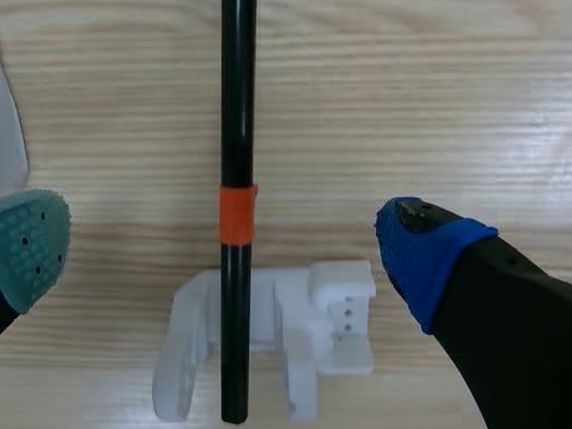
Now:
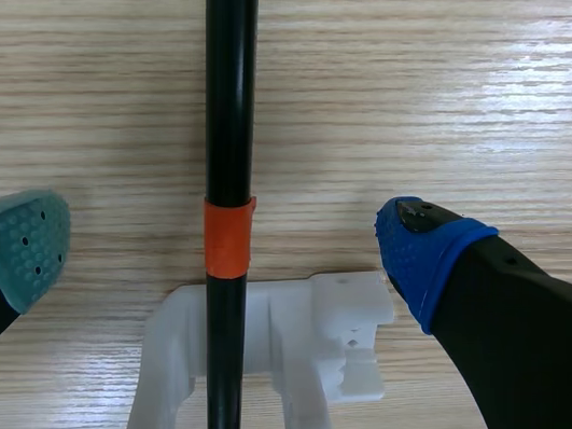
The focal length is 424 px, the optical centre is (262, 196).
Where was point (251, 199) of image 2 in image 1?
[255, 184]
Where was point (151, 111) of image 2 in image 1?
[184, 127]
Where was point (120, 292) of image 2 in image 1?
[156, 275]
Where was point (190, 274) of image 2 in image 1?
[210, 259]
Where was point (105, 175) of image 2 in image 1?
[149, 176]
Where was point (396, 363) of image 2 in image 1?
[391, 353]
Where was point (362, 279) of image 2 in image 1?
[351, 266]
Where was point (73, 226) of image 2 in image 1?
[124, 217]
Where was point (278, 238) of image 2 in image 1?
[281, 230]
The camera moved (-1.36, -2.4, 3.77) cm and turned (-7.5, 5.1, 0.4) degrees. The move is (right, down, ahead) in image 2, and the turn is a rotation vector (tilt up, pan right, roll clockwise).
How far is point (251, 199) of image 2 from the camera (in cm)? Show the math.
Same point in image 1: (255, 184)
Lens distortion: small
Corrected for the turn = (255, 184) rotated by (7.5, -5.1, -0.4) degrees = (216, 128)
Disparity in y = 128 - 199 = -71 px
Pixels from centre = 128 - 196 = -68 px
Depth = (focal length * move down - pixels from centre * move ahead) / disparity = (424 * (-2.4) - (-68) * 3.77) / (-71) = (-1017.6 - (-256.36)) / (-71) = -761.24 / (-71) = 10.7 cm
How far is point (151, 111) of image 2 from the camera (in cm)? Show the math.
Same point in image 1: (184, 127)
Lens distortion: small
Corrected for the turn = (184, 127) rotated by (7.5, -5.1, -0.4) degrees = (140, 67)
Disparity in y = 67 - 111 = -44 px
Pixels from centre = 67 - 196 = -129 px
Depth = (focal length * move down - pixels from centre * move ahead) / disparity = (424 * (-2.4) - (-129) * 3.77) / (-44) = (-1017.6 - (-486.33)) / (-44) = -531.27 / (-44) = 12.1 cm
